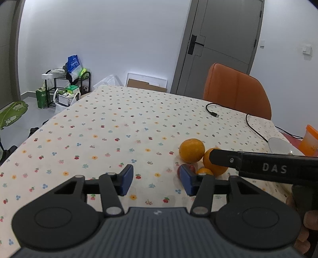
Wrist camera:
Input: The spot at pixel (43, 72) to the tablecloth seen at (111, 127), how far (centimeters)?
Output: 228.1
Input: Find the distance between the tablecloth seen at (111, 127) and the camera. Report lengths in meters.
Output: 0.260
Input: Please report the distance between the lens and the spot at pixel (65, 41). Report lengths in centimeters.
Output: 137.6
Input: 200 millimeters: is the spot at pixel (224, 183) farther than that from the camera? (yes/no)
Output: no
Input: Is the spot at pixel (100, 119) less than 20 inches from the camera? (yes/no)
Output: yes
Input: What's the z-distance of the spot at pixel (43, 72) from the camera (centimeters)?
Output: 158.0
